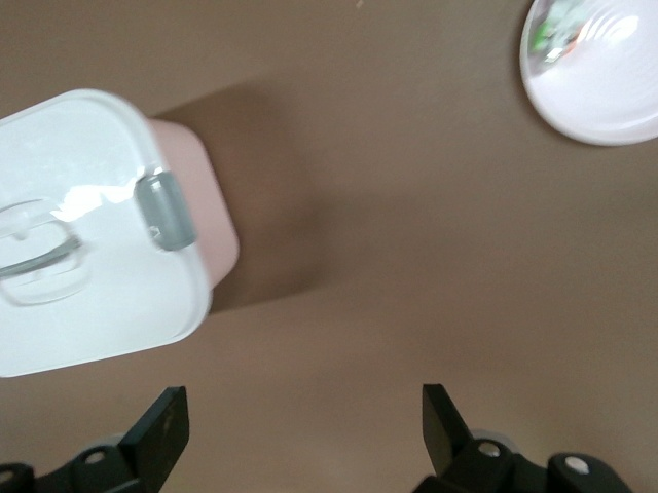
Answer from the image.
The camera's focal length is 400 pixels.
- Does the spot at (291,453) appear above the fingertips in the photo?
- No.
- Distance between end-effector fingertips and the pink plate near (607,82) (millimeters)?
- 411 mm.
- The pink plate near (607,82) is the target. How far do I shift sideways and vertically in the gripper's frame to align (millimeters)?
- Right by 277 mm, up by 192 mm.
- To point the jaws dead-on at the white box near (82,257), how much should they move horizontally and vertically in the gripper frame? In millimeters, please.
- Left by 217 mm, up by 28 mm.
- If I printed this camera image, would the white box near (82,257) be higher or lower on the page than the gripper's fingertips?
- Higher.
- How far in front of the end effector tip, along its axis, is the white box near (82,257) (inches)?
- 8.2 in.
